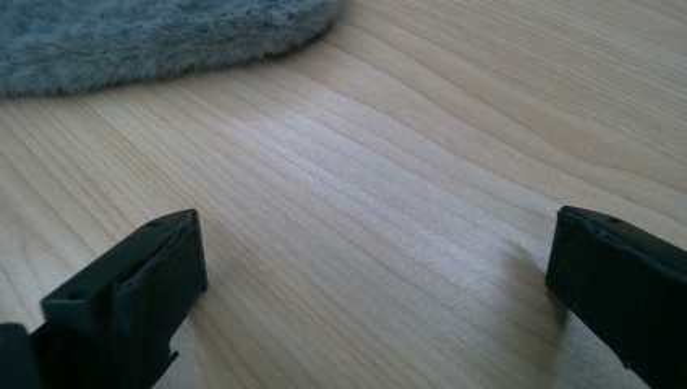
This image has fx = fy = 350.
Need the farther of the surface at (529,174) and the surface at (600,362) from the camera. Answer in a sentence.
Measured from the camera, the farther of the surface at (529,174) and the surface at (600,362) is the surface at (529,174).
Camera-to-surface at (313,159) range? Answer in a sentence.
The z-distance from the camera to the surface at (313,159) is 4.5 inches.
What distance is the surface at (431,122) from the camera at? Answer in a sentence.
The distance from the camera to the surface at (431,122) comes out to 4.8 inches.
Estimate the camera's range to the surface at (535,180). Answer in a sentence.
Looking through the camera, the surface at (535,180) is about 4.3 inches away.
Give the 3D distance separating the surface at (600,362) and the surface at (167,205). Answer in a sentence.
The surface at (600,362) and the surface at (167,205) sit about 4.9 inches from each other.
